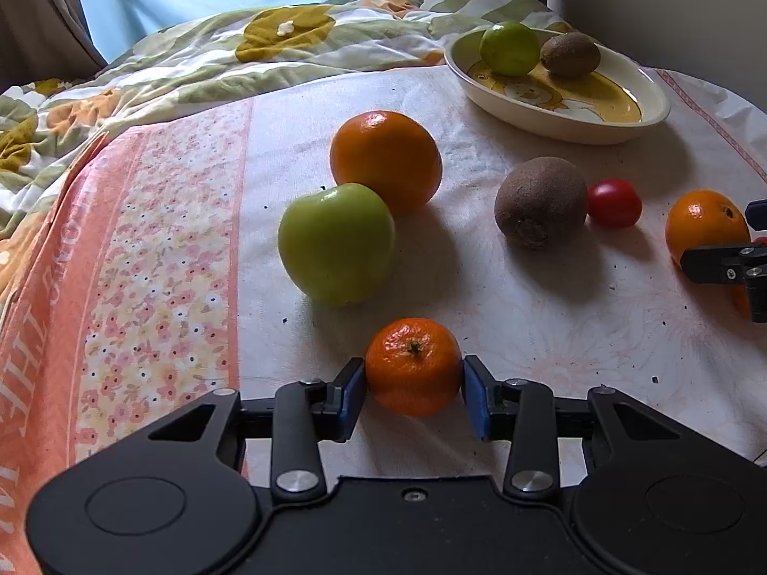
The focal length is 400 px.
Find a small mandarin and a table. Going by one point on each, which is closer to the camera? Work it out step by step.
Small mandarin: at (413, 365), depth ≈ 13.4 cm
Table: at (555, 333), depth ≈ 18.2 cm
Comparison: 13.4 < 18.2
Closer: small mandarin
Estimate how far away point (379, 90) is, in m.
0.32
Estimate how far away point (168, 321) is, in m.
0.19
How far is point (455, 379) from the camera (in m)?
0.14
